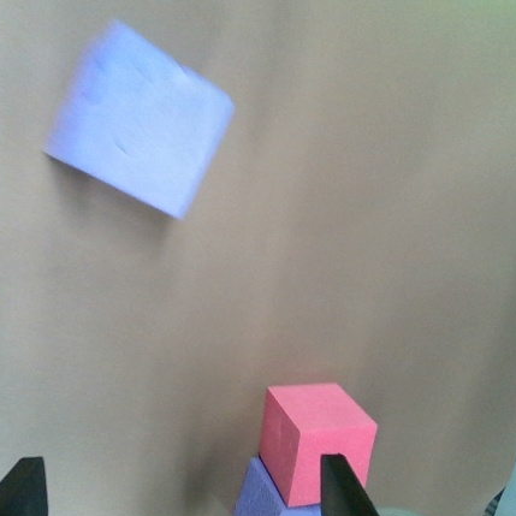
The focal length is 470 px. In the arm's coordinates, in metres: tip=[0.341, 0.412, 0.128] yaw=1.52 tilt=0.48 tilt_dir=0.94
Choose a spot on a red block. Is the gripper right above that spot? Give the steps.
Red block: pixel (314, 439)
Where the gripper would land: (104, 317)
Gap right in the picture ~ 0.119 m
Gap up in the picture ~ -0.088 m
Picture right, in the arm's axes = (cos(yaw), sin(yaw)) = (cos(1.52), sin(1.52)) = (0.051, 0.999)
Picture up, in the arm's axes = (-sin(yaw), cos(yaw)) = (-0.999, 0.051)
Move = gap right * picture right + gap up * picture up = 0.119 * (0.051, 0.999) + (-0.088) * (-0.999, 0.051) = (0.094, 0.114) m
Goal = tip + move = (0.341, 0.412) + (0.094, 0.114) = (0.435, 0.526) m
Length of the move = sqrt(0.094**2 + 0.114**2) = 0.148 m
Lined up (within 0.02 m)? 0.148 >= 0.02, so no
